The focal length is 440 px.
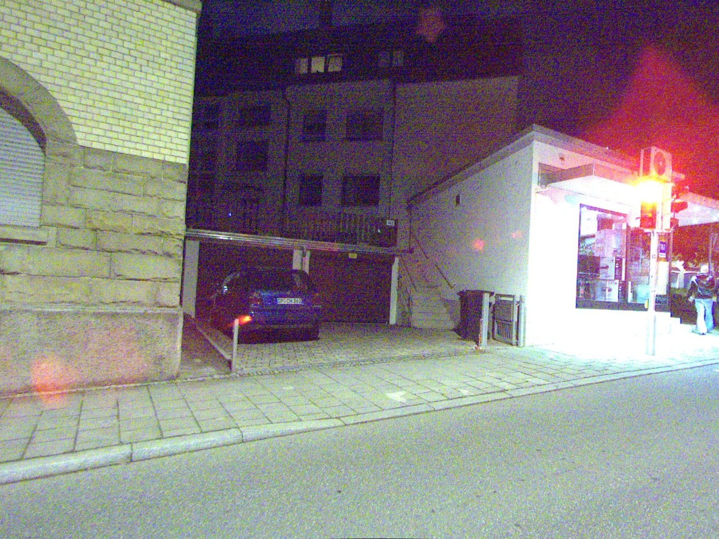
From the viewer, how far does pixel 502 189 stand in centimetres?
983

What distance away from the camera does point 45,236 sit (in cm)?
513

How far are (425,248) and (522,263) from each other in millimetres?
5917

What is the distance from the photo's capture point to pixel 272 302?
320 inches

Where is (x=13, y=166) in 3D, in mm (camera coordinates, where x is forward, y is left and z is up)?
(5196, 3886, 1110)

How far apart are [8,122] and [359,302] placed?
9551 millimetres

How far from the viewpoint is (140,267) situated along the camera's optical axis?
5534mm

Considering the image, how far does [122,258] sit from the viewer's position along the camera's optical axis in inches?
216

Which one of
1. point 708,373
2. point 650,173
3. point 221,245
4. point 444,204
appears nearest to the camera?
point 708,373

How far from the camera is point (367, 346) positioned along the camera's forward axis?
26.5 feet

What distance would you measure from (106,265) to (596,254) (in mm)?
10262

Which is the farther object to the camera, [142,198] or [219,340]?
[219,340]

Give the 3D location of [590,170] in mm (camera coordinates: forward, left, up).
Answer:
(7901, -4236, 1734)

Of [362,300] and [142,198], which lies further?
[362,300]

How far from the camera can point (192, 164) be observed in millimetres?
21499

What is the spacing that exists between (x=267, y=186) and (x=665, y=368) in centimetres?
1608

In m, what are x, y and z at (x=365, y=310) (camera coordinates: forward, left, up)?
(13.54, -0.18, -1.20)

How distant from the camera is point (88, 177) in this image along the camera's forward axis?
5.29 meters

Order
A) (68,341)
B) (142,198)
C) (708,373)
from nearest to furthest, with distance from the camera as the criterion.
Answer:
(68,341) < (142,198) < (708,373)

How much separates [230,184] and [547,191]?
1453 centimetres

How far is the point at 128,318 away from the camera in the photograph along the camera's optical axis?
5.43 metres

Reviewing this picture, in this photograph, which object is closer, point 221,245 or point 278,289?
point 278,289

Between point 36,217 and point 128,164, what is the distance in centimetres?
111
